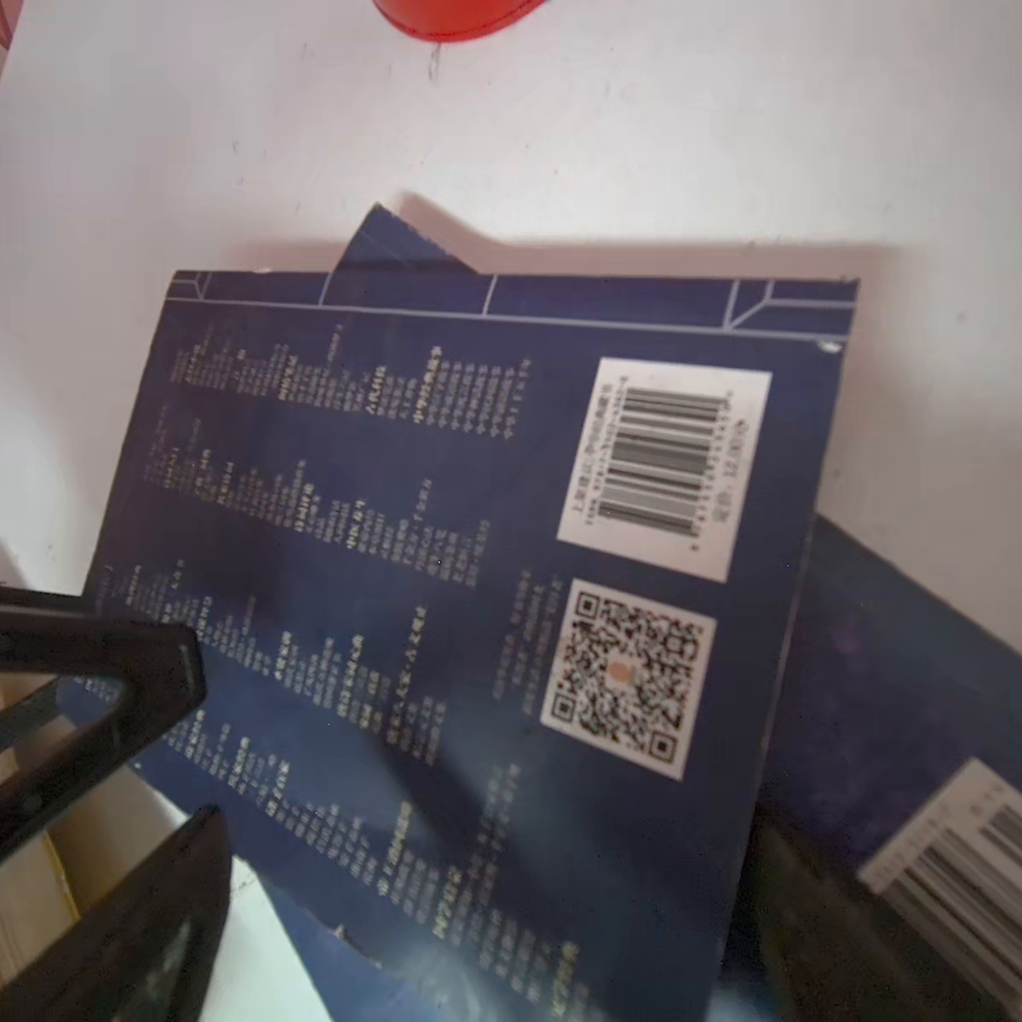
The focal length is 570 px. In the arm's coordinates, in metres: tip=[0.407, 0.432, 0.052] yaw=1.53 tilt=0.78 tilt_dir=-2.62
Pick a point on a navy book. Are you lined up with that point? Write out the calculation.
Navy book: pixel (464, 491)
Spot straight below the gripper: (528, 812)
Error right in the image ≈ -0.014 m
Error up in the image ≈ 0.057 m
Image right, in the arm's axes = (cos(yaw), sin(yaw)) = (cos(1.53), sin(1.53)) = (0.041, 0.999)
Image up, in the arm's axes = (-sin(yaw), cos(yaw)) = (-0.999, 0.041)
Move = error right × image right + error up × image up = -0.014 × (0.041, 0.999) + 0.057 × (-0.999, 0.041) = (-0.058, -0.012) m
Target = tip + move = (0.407, 0.432) + (-0.058, -0.012) = (0.349, 0.420) m
Distance to move = √((-0.058)² + (-0.012)²) = 0.059 m
Lined up (within 0.02 m)? 0.059 ≥ 0.02, so no
